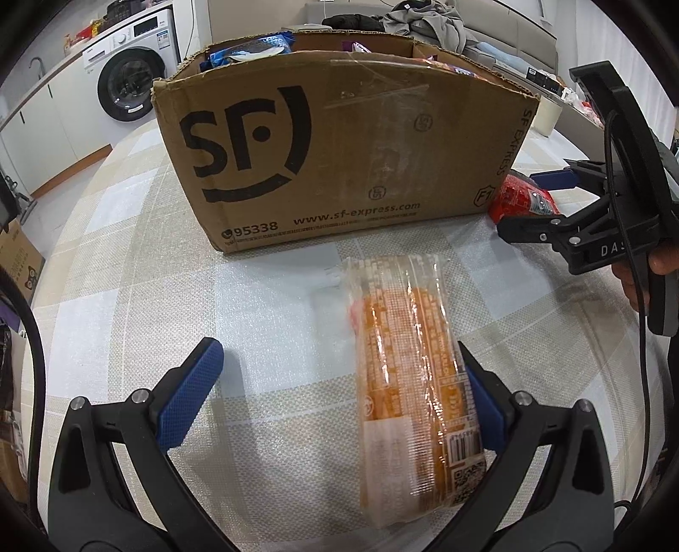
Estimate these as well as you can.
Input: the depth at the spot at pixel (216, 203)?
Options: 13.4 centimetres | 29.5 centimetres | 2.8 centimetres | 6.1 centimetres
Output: 13.4 centimetres
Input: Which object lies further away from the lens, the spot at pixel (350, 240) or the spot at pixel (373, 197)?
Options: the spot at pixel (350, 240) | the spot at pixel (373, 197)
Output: the spot at pixel (350, 240)
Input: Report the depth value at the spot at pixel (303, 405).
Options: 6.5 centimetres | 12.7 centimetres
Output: 12.7 centimetres
